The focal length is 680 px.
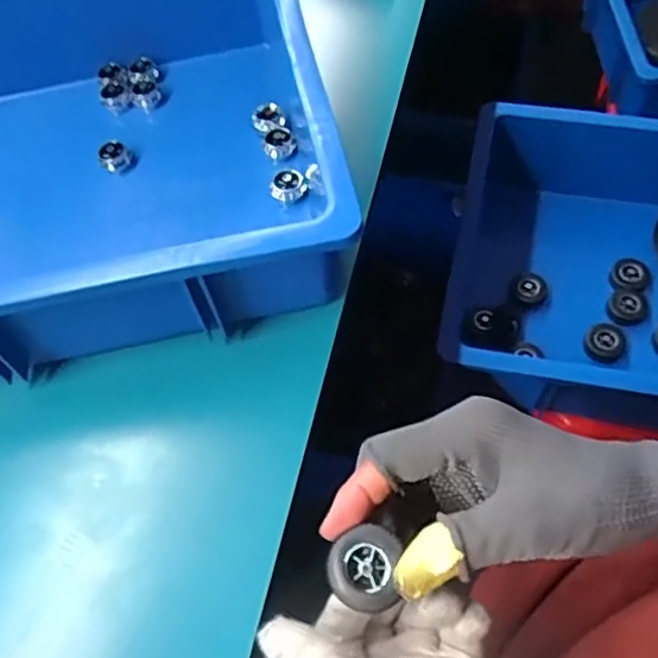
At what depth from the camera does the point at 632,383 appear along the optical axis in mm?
542

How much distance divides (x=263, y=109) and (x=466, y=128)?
73.3 centimetres

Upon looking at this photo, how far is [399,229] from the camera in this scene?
1.05m

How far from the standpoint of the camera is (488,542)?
0.30 metres

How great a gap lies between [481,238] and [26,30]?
0.46m

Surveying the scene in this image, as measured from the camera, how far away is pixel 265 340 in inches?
17.52

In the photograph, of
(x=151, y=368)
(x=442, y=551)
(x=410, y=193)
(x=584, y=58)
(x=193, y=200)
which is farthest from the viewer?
(x=584, y=58)

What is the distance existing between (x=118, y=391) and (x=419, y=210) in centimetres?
69.2

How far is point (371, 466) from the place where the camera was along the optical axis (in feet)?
1.03

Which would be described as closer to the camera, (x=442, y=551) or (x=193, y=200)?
(x=442, y=551)

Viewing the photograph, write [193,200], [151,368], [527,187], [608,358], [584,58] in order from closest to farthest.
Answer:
1. [151,368]
2. [193,200]
3. [608,358]
4. [527,187]
5. [584,58]

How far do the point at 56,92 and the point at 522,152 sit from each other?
47.3 centimetres

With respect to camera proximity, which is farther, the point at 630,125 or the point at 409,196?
the point at 409,196

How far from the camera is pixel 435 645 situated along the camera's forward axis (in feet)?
1.07

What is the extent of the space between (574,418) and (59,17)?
567mm

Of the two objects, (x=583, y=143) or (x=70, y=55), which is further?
(x=583, y=143)

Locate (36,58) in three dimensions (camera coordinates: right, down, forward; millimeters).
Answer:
(-235, -217, 545)

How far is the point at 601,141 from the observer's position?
70.3cm

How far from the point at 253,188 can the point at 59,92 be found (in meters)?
0.19

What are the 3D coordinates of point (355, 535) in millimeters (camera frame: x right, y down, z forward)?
(12, 95, 313)

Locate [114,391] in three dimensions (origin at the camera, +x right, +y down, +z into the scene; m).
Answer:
(-0.145, 0.042, 0.461)

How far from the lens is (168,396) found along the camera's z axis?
0.47 meters

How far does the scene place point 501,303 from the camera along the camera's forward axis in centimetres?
70.3
